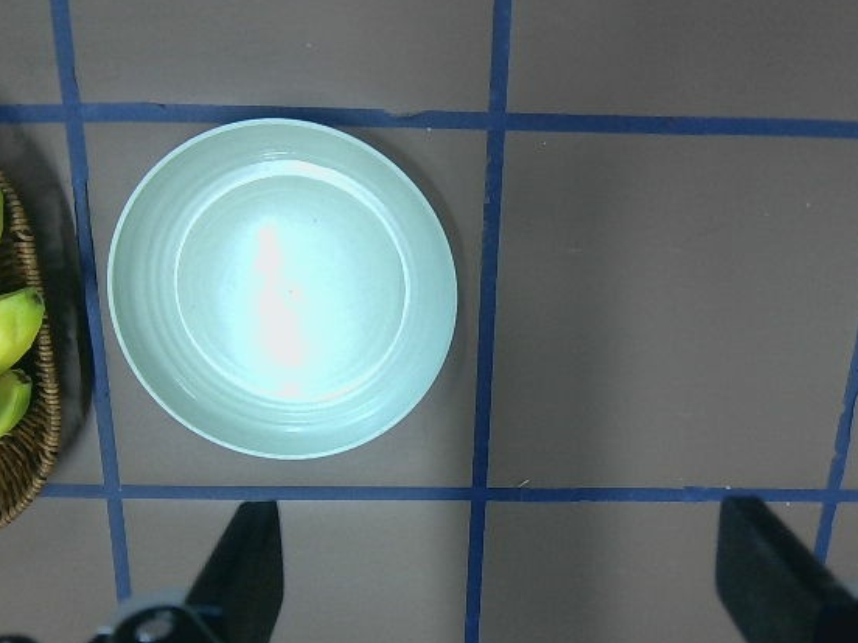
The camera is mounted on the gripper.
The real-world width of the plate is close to 20cm.
